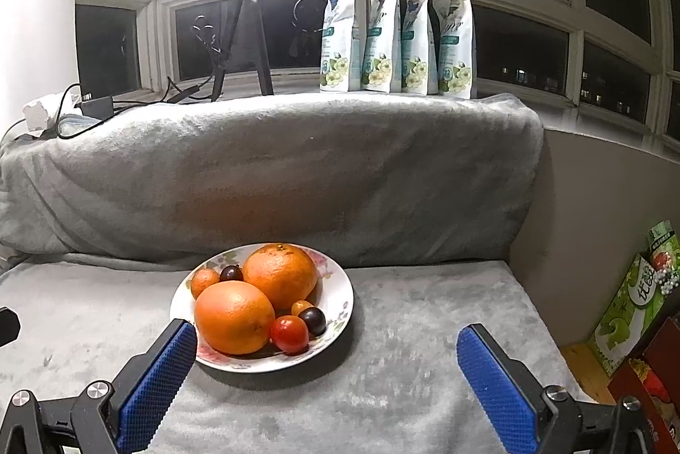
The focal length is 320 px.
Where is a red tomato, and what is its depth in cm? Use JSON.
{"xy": [289, 332], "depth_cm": 23.4}
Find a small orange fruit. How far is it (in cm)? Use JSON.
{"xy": [233, 314], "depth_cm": 22.9}
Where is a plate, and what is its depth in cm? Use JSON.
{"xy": [332, 293], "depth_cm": 30.6}
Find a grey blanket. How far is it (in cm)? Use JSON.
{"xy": [369, 450], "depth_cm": 18.3}
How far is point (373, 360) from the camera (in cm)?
25.8
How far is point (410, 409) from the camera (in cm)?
21.1
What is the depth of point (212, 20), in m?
0.87
